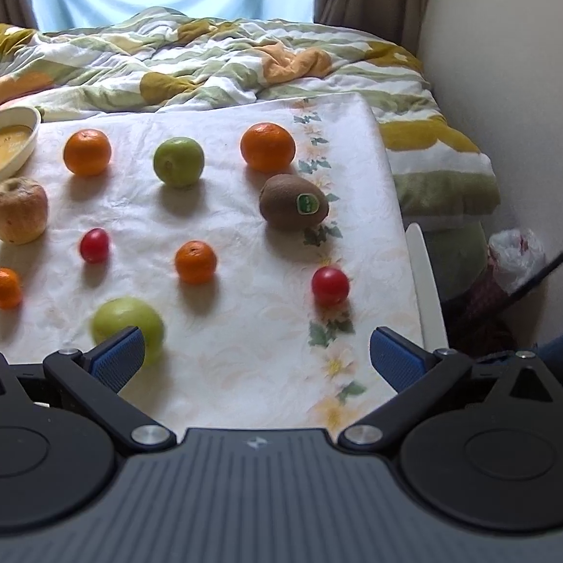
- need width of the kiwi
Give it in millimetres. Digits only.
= 60
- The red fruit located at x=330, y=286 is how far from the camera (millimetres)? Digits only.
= 270
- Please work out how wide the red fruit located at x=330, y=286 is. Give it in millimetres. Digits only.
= 29
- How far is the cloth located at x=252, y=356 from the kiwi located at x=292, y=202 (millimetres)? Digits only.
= 131
